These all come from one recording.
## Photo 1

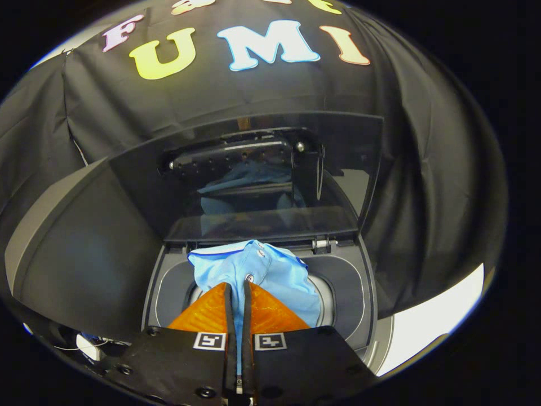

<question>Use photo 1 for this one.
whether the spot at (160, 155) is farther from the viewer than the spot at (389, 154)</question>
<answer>No</answer>
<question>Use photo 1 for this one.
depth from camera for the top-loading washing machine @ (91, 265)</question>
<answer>About 0.155 m</answer>
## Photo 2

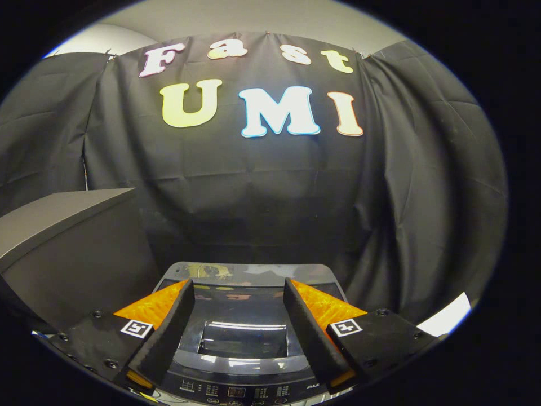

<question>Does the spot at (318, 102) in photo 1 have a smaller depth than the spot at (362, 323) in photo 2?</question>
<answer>No</answer>
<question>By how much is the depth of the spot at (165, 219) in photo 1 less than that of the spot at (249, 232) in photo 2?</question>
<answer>0.610 m</answer>
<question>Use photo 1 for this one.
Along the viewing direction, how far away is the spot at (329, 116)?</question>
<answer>About 0.162 m</answer>
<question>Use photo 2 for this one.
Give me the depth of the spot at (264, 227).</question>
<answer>About 0.884 m</answer>
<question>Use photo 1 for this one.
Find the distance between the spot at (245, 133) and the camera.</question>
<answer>About 0.176 m</answer>
